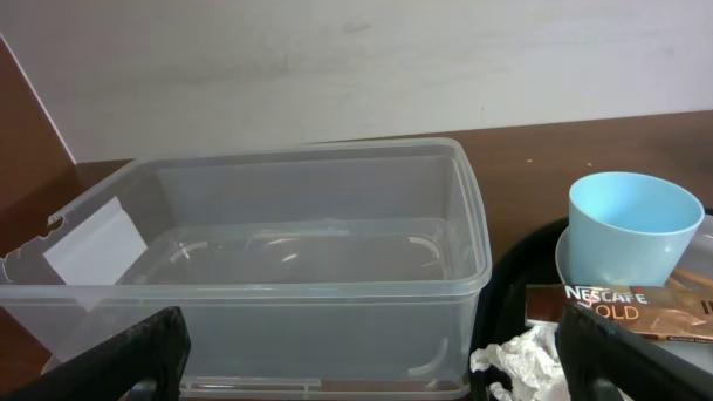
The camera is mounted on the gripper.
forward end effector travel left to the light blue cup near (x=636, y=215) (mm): 175
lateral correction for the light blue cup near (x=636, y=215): right
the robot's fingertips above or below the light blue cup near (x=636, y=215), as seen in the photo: below
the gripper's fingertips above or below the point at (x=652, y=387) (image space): above
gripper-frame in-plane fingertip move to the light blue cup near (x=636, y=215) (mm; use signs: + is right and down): (196, 68)
